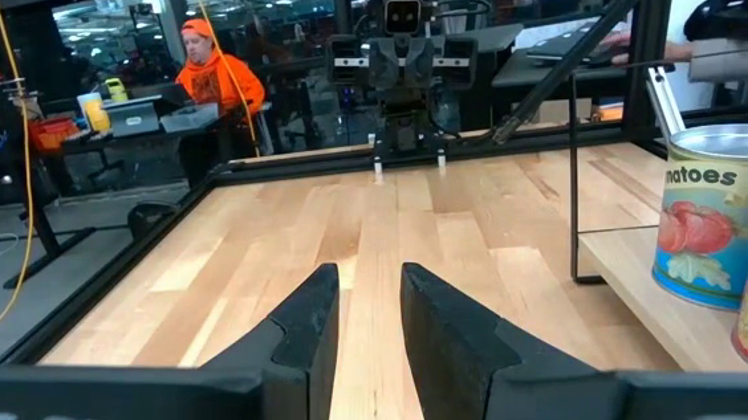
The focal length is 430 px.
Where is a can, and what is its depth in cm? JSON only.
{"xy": [702, 241], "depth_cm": 25.2}
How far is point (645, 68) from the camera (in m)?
0.638
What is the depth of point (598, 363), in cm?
29.0
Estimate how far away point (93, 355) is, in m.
0.387
